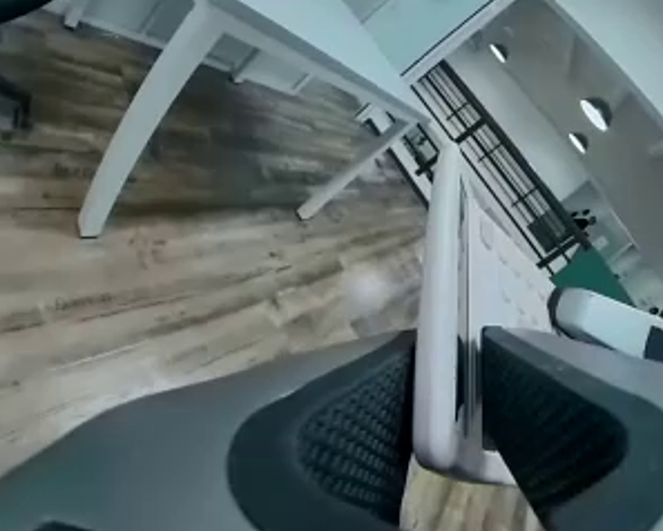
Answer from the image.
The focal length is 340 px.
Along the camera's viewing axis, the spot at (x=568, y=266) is 2.4 metres out.
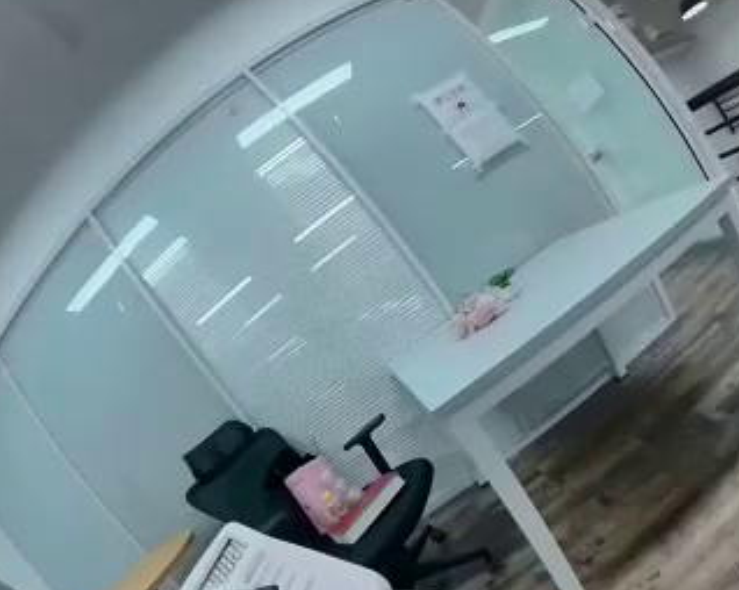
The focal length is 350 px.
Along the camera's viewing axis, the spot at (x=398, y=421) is 1.6 metres out.
